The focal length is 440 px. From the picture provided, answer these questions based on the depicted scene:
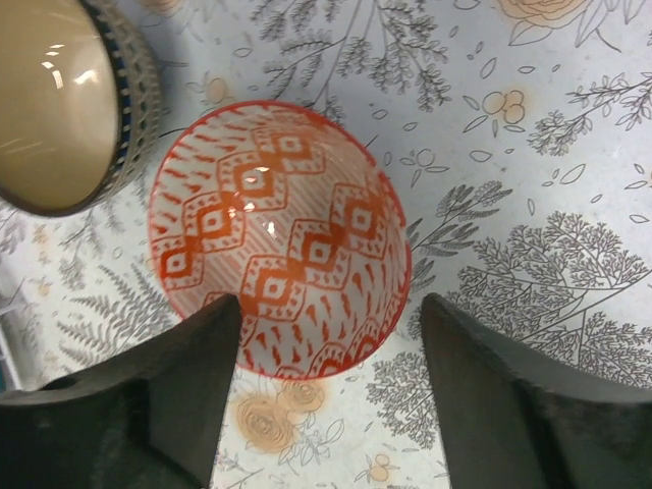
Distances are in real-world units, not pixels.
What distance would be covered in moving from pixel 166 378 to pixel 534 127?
0.173 metres

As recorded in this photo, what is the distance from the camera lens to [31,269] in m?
0.318

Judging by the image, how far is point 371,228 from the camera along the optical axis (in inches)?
8.07

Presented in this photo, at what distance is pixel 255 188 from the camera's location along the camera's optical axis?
0.220m

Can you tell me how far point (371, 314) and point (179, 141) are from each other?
4.22 inches

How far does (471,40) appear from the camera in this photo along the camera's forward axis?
0.604ft

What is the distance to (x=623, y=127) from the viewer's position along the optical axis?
17.4cm

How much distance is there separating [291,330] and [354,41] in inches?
5.46

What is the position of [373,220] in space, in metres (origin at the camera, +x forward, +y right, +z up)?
(0.202, 0.022, 0.011)

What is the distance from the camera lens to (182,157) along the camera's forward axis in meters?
0.187

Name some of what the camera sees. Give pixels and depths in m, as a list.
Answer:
- table [609,153]: 0.178 m
- tan-lined bowl [28,103]: 0.235 m
- red patterned bowl [278,235]: 0.229 m

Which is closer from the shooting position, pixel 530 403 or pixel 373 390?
pixel 530 403

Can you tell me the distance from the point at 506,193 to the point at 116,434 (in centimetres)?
17.9

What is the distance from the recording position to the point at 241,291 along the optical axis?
0.740 feet

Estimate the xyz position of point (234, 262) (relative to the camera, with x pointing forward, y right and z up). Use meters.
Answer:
(0.228, -0.047, -0.009)

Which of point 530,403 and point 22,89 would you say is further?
point 22,89

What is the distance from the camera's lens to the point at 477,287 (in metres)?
0.211

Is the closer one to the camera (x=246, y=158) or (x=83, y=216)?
(x=246, y=158)
